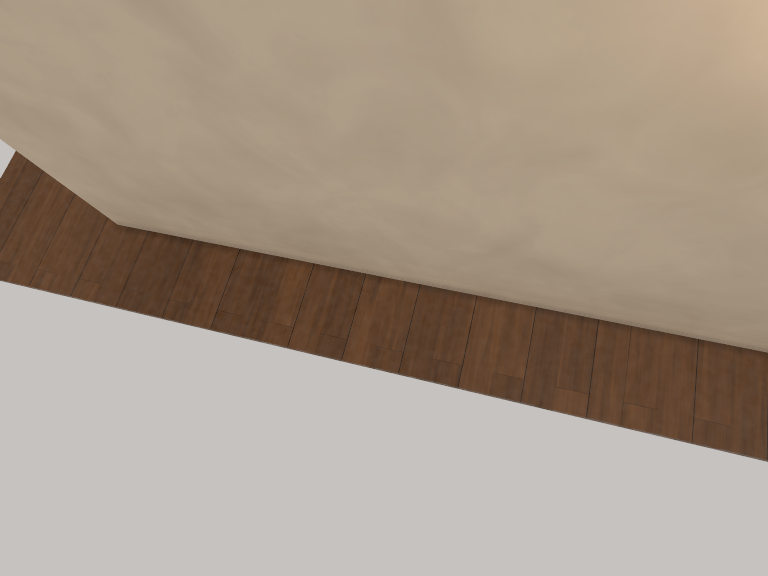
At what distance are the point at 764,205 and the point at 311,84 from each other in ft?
3.824

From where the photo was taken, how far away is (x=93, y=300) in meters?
2.650

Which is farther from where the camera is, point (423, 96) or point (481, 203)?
point (481, 203)

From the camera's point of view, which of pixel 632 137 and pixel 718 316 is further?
pixel 718 316

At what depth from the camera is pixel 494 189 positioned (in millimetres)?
1479

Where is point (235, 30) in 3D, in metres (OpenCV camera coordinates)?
(-0.337, -0.584, 1.129)

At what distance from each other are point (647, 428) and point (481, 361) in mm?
737

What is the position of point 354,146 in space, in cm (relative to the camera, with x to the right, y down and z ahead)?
(-8.6, -41.2, 145.2)

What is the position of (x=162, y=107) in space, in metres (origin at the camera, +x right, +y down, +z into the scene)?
(-0.674, -0.549, 1.516)

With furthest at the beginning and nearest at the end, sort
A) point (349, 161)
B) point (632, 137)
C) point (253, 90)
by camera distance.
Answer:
point (349, 161) > point (253, 90) > point (632, 137)

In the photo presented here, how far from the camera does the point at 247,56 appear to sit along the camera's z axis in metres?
1.201

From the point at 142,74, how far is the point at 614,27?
119.4cm

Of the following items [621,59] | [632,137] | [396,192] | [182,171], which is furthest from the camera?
[182,171]

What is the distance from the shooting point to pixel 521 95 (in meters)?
1.095

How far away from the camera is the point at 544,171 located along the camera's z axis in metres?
1.334

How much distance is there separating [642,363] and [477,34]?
176.0 centimetres

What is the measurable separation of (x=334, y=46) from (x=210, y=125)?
619 millimetres

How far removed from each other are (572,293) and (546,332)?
287mm

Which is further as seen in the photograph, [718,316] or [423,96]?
[718,316]

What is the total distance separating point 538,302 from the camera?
227.6cm

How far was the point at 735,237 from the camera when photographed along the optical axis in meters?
1.399

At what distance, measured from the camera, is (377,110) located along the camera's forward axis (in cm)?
127.0

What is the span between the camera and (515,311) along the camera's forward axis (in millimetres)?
2345
